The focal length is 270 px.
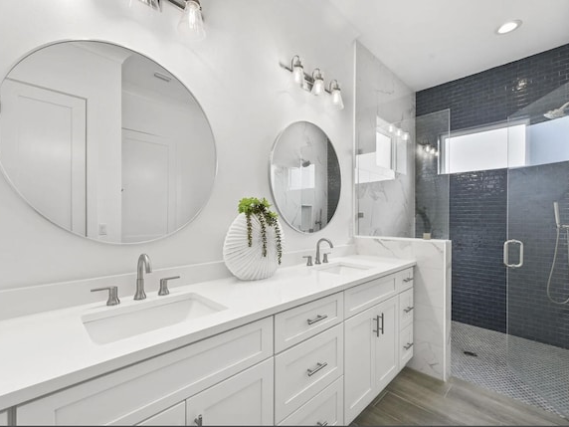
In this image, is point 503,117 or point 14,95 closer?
point 14,95

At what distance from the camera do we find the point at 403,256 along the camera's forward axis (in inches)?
86.4

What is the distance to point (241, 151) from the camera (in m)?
1.64

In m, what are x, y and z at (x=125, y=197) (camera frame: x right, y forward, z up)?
(-0.69, 1.16, 0.07)

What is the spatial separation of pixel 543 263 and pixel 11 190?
9.73 ft

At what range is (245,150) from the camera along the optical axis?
166 cm

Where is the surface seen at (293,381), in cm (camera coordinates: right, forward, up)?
(4, 111, -68)

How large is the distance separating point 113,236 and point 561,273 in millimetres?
2592

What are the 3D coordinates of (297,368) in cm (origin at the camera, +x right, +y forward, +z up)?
(5, 113, -64)

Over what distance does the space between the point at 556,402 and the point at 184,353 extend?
2275mm

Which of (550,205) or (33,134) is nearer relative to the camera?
(33,134)

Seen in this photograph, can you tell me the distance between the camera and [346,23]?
242 centimetres

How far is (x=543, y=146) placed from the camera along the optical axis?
1991 mm

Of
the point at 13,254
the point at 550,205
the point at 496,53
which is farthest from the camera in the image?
the point at 496,53

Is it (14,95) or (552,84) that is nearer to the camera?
(14,95)

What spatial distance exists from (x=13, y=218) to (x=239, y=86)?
1.26 meters

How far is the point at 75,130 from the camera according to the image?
1.03 meters

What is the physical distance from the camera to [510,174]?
2.19 metres

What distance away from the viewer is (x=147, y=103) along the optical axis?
4.06 feet

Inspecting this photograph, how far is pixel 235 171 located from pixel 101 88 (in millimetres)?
734

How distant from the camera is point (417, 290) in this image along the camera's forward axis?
83.2 inches

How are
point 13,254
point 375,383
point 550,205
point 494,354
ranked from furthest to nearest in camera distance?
point 494,354 → point 550,205 → point 375,383 → point 13,254

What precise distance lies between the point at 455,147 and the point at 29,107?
12.0 feet
